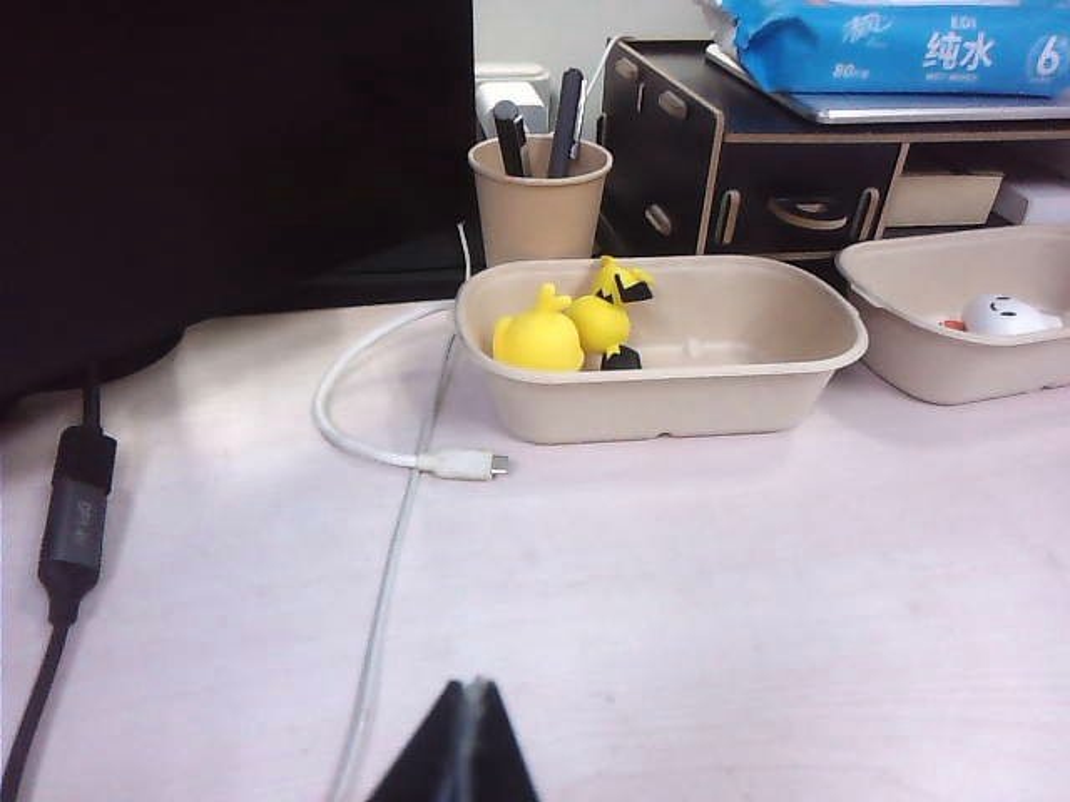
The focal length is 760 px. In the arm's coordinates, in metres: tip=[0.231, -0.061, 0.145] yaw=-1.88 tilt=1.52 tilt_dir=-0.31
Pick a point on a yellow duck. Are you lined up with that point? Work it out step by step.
Yellow duck: pixel (539, 335)
Going straight down, the gripper lands: below the picture
Offset right in the picture ≈ 0.004 m
Offset up in the picture ≈ 0.237 m
Picture right, in the arm's axes = (cos(yaw), sin(yaw)) = (cos(-1.88), sin(-1.88)) = (-0.304, -0.953)
Picture up, in the arm's axes = (-sin(yaw), cos(yaw)) = (0.953, -0.304)
Move = offset right * picture right + offset up * picture up = 0.004 * (-0.304, -0.953) + 0.237 * (0.953, -0.304) = (0.225, -0.076) m
Target = tip + move = (0.231, -0.061) + (0.225, -0.076) = (0.456, -0.137) m
Length of the move = sqrt(0.225^2 + (-0.076)^2) = 0.237 m
Lined up (within 0.02 m)? 0.237 >= 0.02, so no
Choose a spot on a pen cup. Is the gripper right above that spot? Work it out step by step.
Pen cup: pixel (539, 197)
Going straight down, the gripper lands: below the picture
Offset right in the picture ≈ 0.001 m
Offset up in the picture ≈ 0.305 m
Picture right, in the arm's axes = (cos(yaw), sin(yaw)) = (cos(-1.88), sin(-1.88)) = (-0.304, -0.953)
Picture up, in the arm's axes = (-sin(yaw), cos(yaw)) = (0.953, -0.304)
Move = offset right * picture right + offset up * picture up = 0.001 * (-0.304, -0.953) + 0.305 * (0.953, -0.304) = (0.290, -0.094) m
Target = tip + move = (0.231, -0.061) + (0.290, -0.094) = (0.521, -0.155) m
Length of the move = sqrt(0.290^2 + (-0.094)^2) = 0.305 m
Lined up (within 0.02 m)? 0.305 >= 0.02, so no
